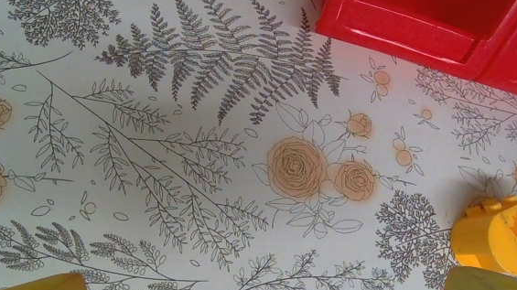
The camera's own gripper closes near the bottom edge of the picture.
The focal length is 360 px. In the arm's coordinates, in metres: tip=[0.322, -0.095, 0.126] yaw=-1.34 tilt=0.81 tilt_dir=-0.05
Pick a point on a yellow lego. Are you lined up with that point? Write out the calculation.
Yellow lego: pixel (497, 232)
Spot straight below the gripper: (209, 281)
Error right in the image ~ 0.169 m
Error up in the image ~ 0.024 m
Image right, in the arm's axes = (cos(yaw), sin(yaw)) = (cos(-1.34), sin(-1.34)) = (0.229, -0.973)
Image up, in the arm's axes = (-sin(yaw), cos(yaw)) = (0.973, 0.229)
Move = error right * image right + error up * image up = 0.169 * (0.229, -0.973) + 0.024 * (0.973, 0.229) = (0.062, -0.159) m
Target = tip + move = (0.322, -0.095) + (0.062, -0.159) = (0.384, -0.254) m
Length of the move = sqrt(0.062**2 + (-0.159)**2) = 0.171 m
Lined up (within 0.02 m)? 0.171 >= 0.02, so no
